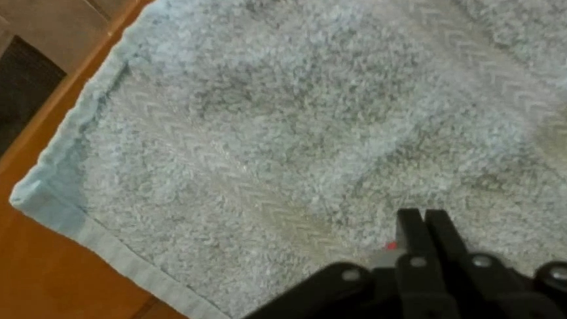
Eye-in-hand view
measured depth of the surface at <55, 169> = 20.5 centimetres
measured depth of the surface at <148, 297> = 21.9 centimetres
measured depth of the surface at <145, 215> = 20.7 centimetres
